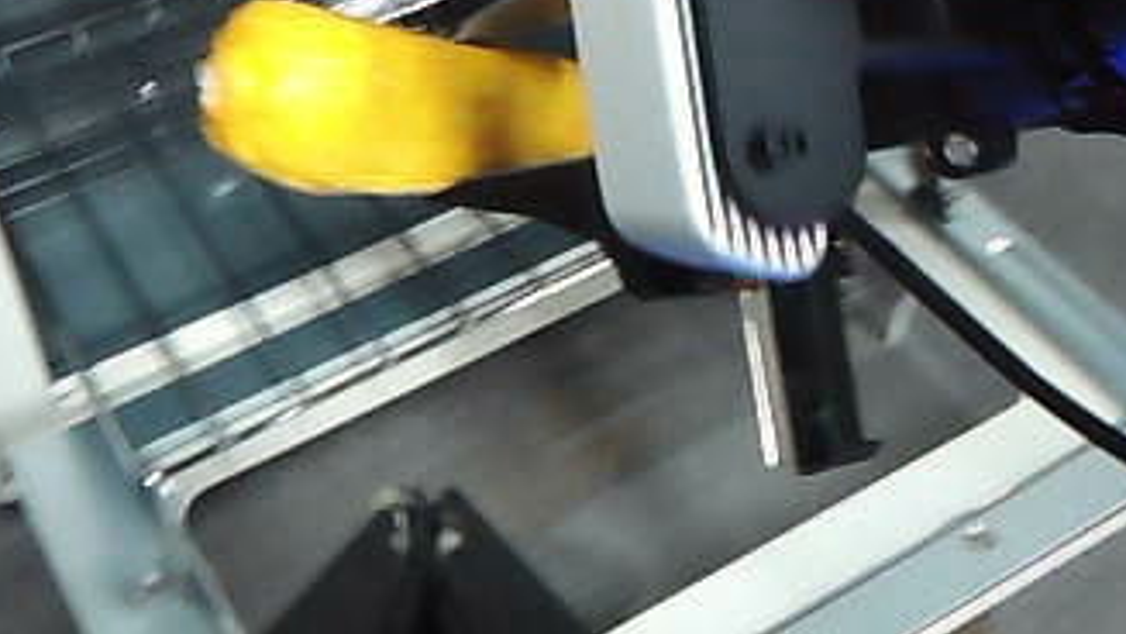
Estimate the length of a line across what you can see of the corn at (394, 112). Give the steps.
Physical size ≈ 3.1 cm
Edges: (377, 194), (412, 28)
Size in the image = sqrt((412 - 377)^2 + (194 - 28)^2) = 170 px
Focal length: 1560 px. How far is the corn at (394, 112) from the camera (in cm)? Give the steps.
Depth = focal length * physical size / size in the image = 1560 * 3.1 / 170 = 28.4 cm
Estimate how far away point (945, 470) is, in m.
0.410
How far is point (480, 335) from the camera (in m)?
0.455
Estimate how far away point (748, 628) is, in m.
0.383
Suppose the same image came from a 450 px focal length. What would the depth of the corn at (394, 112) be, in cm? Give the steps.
Depth = focal length * physical size / size in the image = 450 * 3.1 / 170 = 8.2 cm
